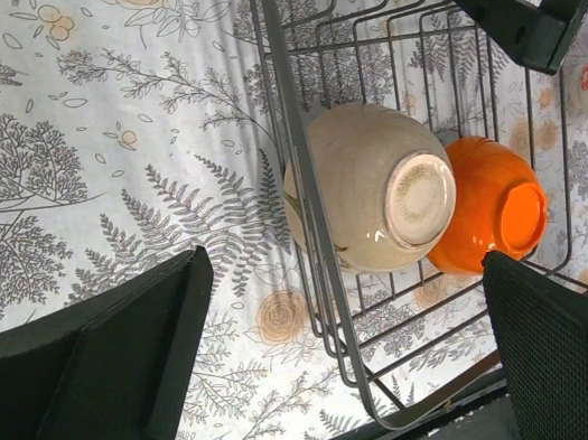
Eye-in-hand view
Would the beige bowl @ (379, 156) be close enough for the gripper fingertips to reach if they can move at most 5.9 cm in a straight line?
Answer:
no
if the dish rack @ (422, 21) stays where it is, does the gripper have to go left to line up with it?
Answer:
no
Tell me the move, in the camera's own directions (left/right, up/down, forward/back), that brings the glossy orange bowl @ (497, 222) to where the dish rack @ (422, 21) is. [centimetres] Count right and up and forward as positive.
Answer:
(-4.8, 15.8, 3.8)
